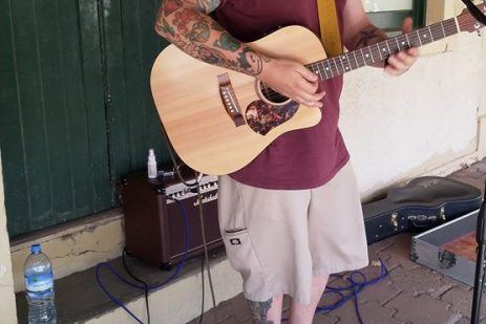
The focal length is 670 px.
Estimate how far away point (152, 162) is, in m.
3.027
